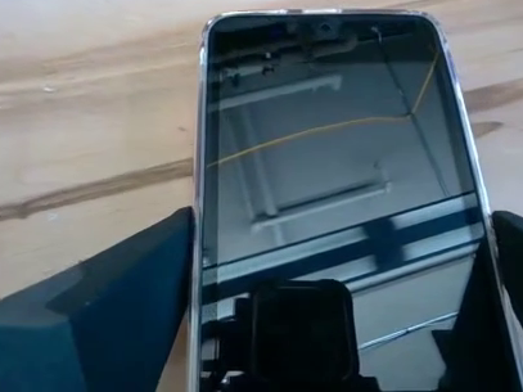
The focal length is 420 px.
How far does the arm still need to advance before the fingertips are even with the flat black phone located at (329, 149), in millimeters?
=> 15 mm.
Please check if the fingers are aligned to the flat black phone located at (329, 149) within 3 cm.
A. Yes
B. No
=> A.
